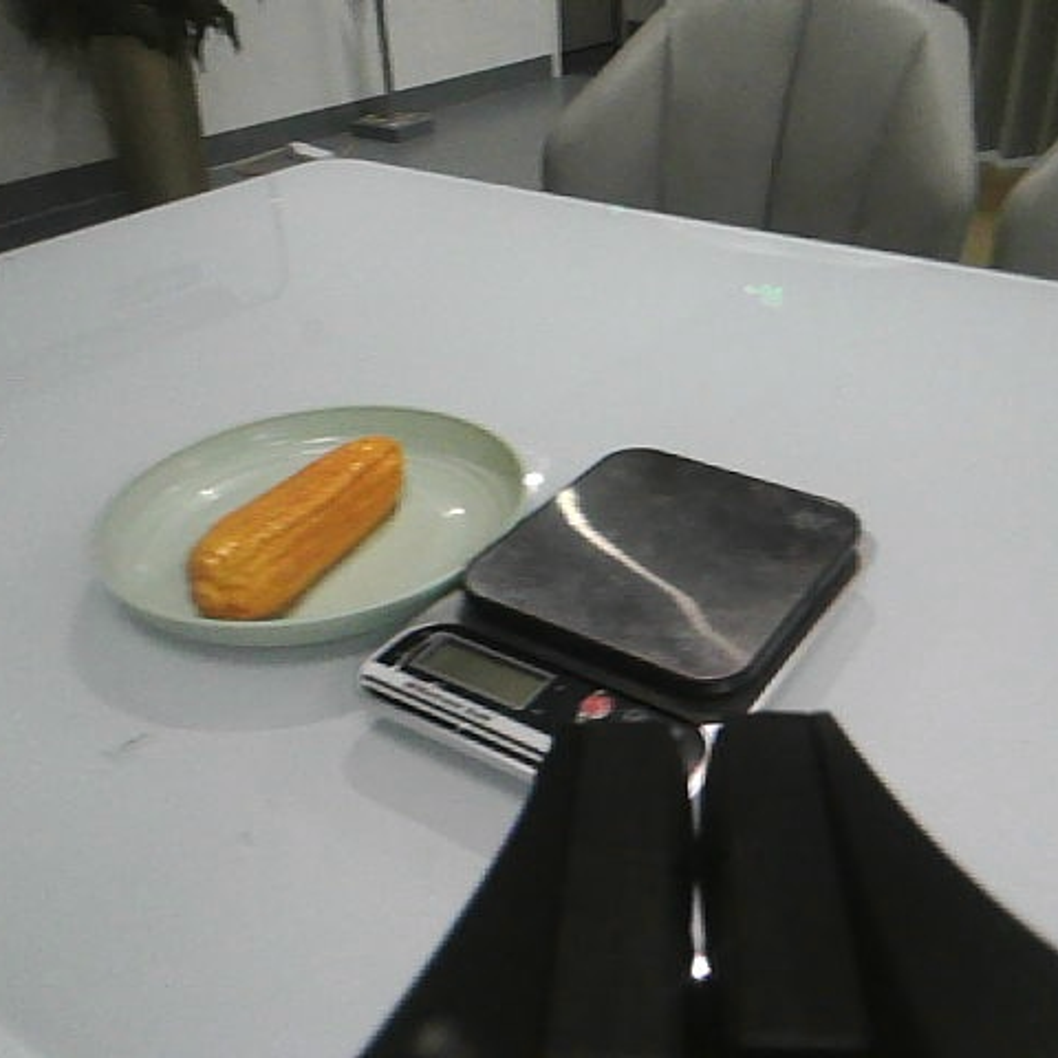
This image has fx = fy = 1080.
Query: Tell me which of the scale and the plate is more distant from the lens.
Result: the plate
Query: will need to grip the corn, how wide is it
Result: 4.4 cm
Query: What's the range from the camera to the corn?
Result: 46.6 cm
